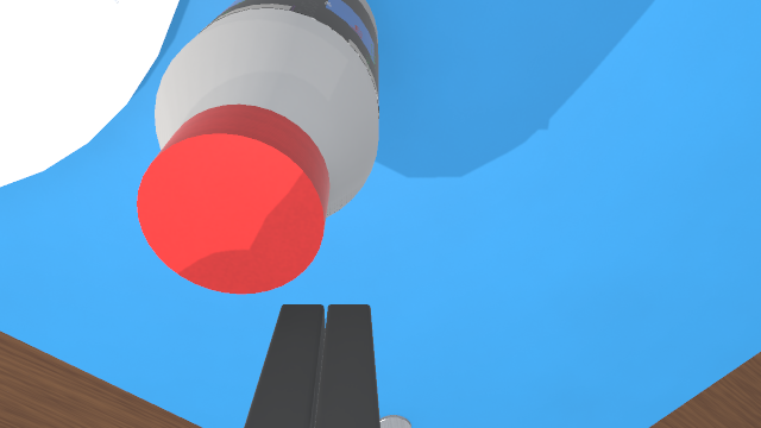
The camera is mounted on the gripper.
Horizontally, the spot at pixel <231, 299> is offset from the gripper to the left.
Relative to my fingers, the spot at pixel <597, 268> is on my right.
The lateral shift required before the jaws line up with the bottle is 0.7 centimeters to the left.
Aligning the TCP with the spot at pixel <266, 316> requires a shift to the left.
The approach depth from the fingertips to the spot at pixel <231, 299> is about 10.7 centimeters.
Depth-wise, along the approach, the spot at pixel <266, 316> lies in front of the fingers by 10.7 centimeters.
